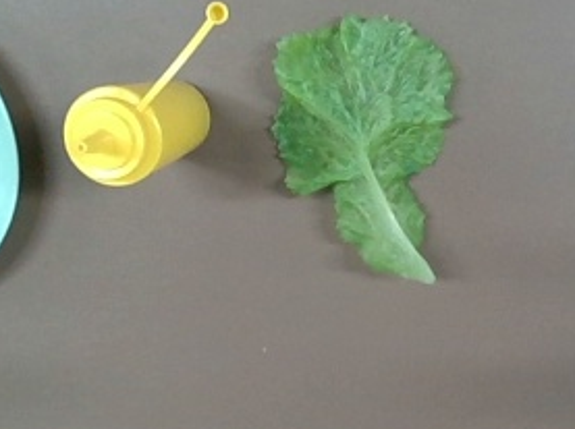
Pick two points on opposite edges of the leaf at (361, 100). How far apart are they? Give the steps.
Real span ≈ 14.0 cm
Opposite edges: (351, 244), (368, 19)
Span in pixels = √((368 - 351)² + (244 - 19)²) = 226 px
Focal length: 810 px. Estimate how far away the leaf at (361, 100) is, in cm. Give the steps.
Depth = focal length · real span / span in pixels = 810 · 14.0 / 226 = 50.2 cm
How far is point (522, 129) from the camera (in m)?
0.519
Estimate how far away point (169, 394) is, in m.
0.571
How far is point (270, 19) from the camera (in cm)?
50.2
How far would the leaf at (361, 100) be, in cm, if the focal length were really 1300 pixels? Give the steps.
Depth = focal length · real span / span in pixels = 1300 · 14.0 / 226 = 80.5 cm
